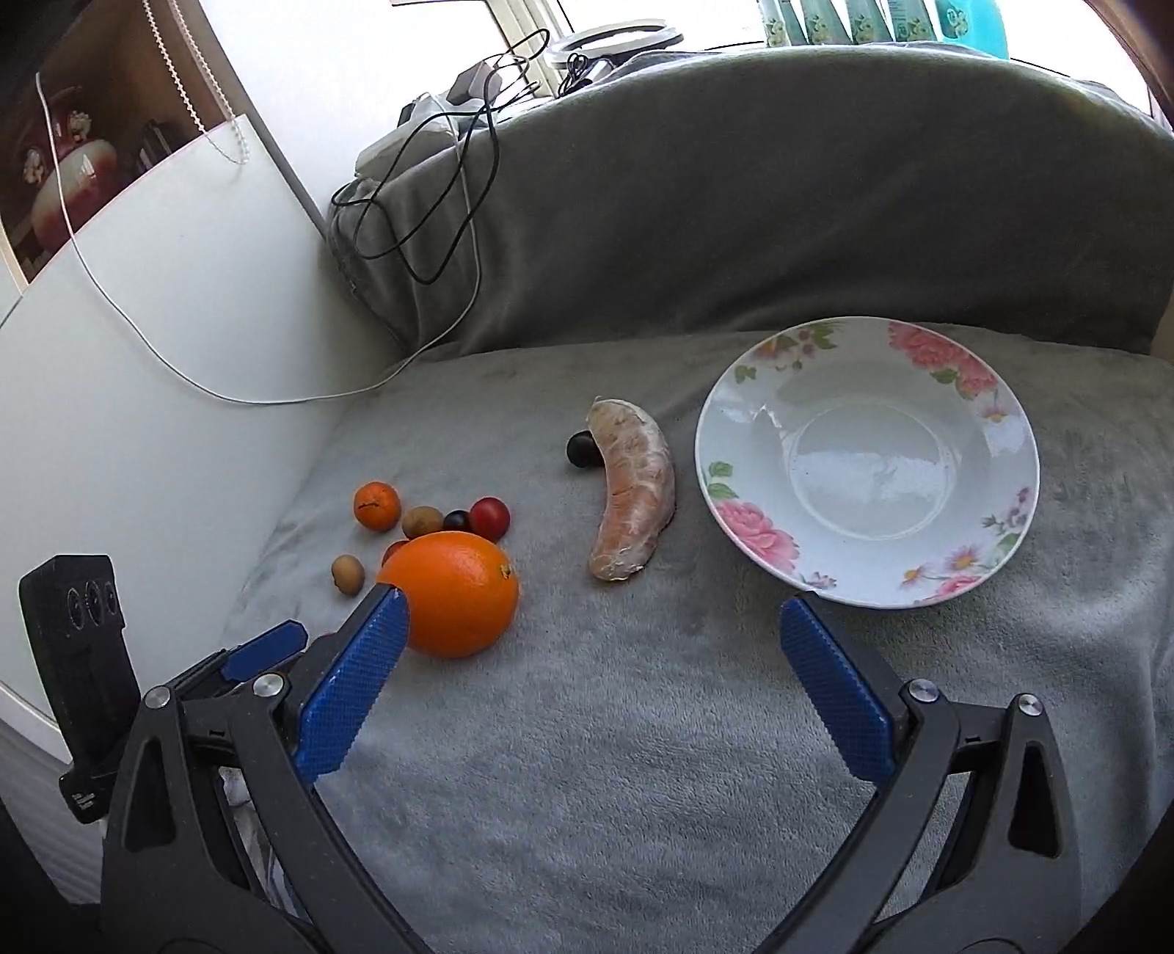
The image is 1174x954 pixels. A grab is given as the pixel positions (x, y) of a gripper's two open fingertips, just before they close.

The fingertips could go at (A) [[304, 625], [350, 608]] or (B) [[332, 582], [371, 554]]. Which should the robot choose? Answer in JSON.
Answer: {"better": "B", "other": "misses"}

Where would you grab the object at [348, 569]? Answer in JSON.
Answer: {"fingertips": [[327, 583], [379, 569]]}

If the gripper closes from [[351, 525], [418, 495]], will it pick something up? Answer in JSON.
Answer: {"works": true}

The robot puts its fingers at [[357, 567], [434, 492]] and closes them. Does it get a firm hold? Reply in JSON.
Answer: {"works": false, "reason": "misses"}

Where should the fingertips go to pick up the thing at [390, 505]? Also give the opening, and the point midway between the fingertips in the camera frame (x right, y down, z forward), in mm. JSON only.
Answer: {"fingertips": [[359, 539], [406, 483]], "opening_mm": 57, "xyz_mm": [-156, 36, 315]}

